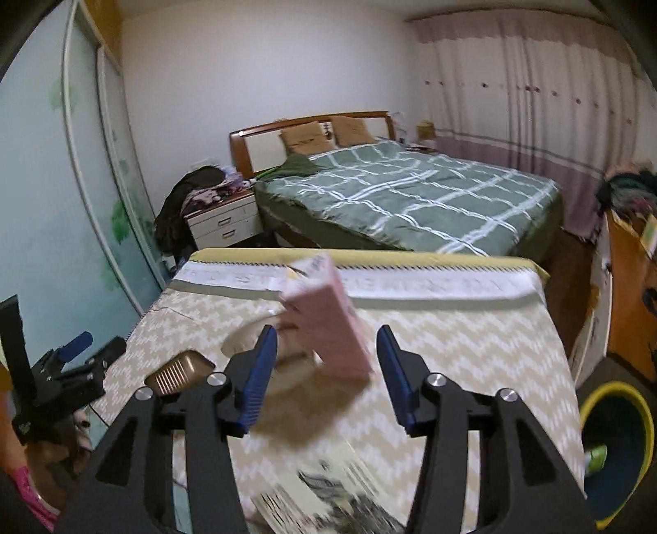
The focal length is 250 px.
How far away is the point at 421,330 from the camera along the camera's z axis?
0.927 feet

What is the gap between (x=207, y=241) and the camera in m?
1.871

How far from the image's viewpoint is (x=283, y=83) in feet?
6.456

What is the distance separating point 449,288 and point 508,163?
2906 millimetres

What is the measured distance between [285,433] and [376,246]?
771mm

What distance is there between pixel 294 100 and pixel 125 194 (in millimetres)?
1817

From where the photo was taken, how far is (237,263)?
43.7 centimetres

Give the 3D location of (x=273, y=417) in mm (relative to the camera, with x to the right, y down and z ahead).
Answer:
(-51, 145, 213)

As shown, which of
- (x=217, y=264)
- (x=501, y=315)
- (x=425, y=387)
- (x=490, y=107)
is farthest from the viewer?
(x=490, y=107)

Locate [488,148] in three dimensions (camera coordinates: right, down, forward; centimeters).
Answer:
(192.3, -143.7, 227.4)

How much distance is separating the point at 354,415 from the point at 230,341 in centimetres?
13.3

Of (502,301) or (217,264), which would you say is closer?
(502,301)

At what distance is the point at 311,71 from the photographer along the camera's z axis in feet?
6.659

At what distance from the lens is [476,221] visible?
85.8 cm

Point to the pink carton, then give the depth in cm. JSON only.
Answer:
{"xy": [329, 325], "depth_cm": 18.9}

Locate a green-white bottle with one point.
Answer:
(596, 456)

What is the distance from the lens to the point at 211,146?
1925 millimetres

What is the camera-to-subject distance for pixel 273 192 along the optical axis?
65.35 inches

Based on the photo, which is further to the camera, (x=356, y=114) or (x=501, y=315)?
(x=356, y=114)
